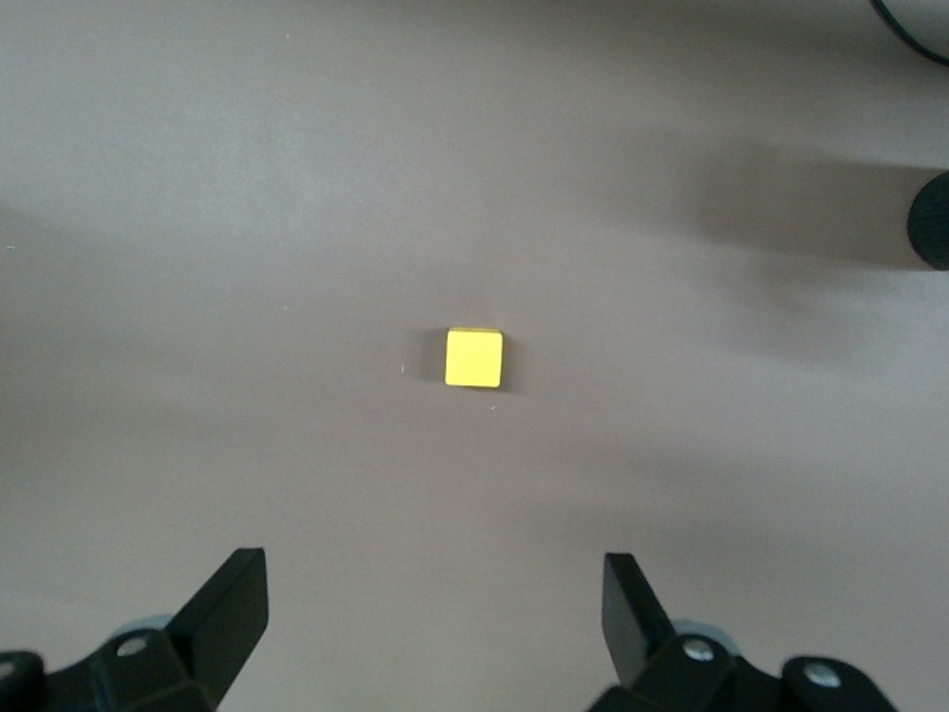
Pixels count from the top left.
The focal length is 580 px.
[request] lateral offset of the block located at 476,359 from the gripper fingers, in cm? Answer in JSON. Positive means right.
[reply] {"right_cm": 1.3}
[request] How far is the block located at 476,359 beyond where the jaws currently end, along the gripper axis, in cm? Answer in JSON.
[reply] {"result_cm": 36.2}
